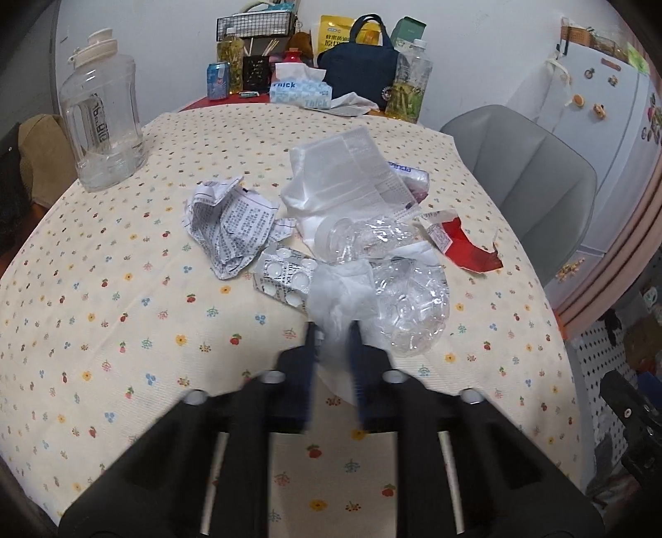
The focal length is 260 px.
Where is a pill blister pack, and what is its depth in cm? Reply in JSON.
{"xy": [286, 277], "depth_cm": 15.5}
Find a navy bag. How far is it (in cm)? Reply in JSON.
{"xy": [360, 70], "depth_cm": 50.7}
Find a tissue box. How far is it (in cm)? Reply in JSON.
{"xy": [299, 89], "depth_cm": 45.9}
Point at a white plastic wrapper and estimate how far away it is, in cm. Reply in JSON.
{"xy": [343, 182], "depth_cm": 17.0}
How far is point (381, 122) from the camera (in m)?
0.476
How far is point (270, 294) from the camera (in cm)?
16.4
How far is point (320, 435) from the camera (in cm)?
11.3
